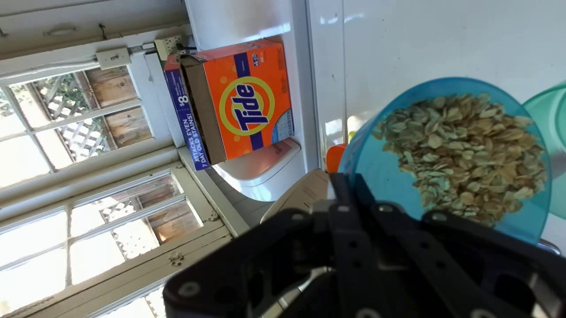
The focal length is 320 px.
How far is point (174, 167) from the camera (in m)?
1.443
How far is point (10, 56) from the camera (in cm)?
113.2
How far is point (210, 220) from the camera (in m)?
1.116
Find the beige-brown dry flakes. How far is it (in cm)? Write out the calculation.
Location: (468, 159)
Endpoints: (430, 99), (513, 213)
Size in pixels = √((513 - 430)² + (213 - 99)²) = 141 px
Physical size ≈ 7.5 cm
Depth = focal length · physical size / size in pixels = 320 · 7.5 / 141 = 17.0 cm
